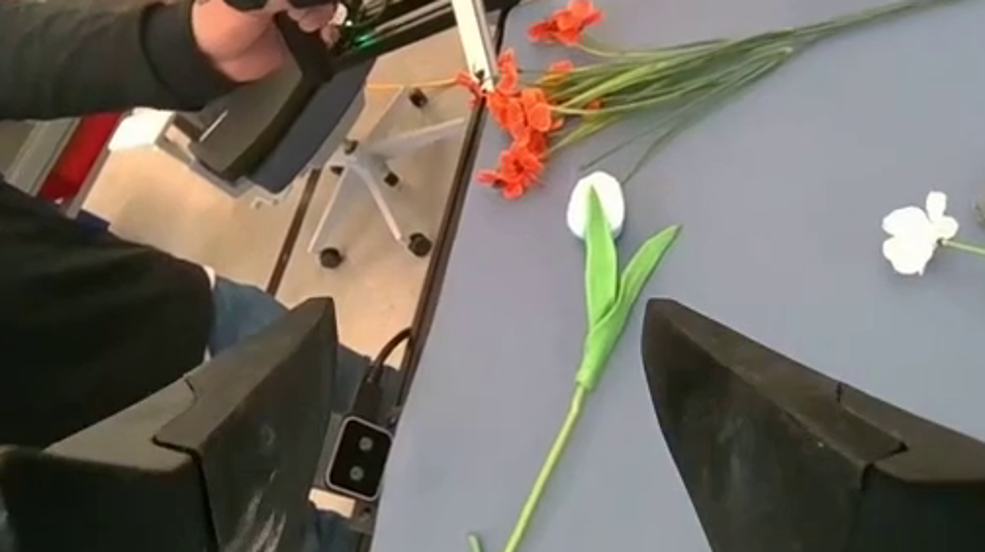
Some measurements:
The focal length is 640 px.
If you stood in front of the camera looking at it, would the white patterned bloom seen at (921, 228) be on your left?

yes

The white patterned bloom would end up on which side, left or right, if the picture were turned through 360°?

right

